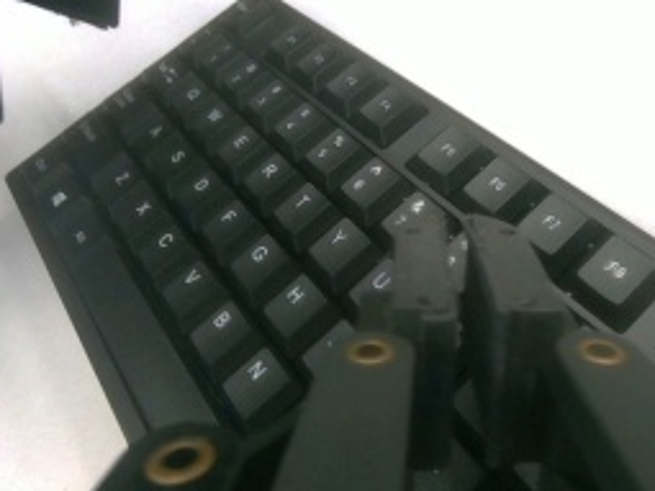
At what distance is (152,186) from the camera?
199mm

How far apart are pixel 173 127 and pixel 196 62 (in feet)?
0.110

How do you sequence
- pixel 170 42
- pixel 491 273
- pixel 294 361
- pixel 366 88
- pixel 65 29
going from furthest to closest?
pixel 65 29 > pixel 170 42 > pixel 366 88 > pixel 294 361 > pixel 491 273

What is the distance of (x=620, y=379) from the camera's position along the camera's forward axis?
61 mm

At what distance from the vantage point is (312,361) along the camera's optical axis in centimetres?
13.5

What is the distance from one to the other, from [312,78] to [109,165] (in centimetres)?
7.8

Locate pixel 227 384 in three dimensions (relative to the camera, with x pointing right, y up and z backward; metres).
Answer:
(-0.024, -0.034, -0.144)

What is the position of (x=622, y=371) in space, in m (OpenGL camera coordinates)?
(0.035, -0.015, -0.062)

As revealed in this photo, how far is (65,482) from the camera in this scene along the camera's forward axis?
6.69 inches

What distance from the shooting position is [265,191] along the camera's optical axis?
0.173 meters

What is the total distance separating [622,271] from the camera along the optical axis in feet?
0.389

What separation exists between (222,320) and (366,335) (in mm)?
89

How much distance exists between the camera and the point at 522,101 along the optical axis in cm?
18.4

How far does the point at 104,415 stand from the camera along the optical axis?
0.177 meters

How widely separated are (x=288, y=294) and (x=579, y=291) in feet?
0.239

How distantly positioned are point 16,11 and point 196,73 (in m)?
0.182

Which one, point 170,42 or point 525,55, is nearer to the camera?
point 525,55

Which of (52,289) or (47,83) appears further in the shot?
(47,83)

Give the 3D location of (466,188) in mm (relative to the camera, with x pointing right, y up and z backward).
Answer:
(37, 15, -145)

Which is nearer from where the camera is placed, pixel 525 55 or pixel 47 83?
pixel 525 55

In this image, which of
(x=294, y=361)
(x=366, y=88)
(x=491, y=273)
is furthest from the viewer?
(x=366, y=88)

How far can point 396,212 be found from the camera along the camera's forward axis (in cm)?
15.1

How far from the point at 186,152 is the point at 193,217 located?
0.029 meters
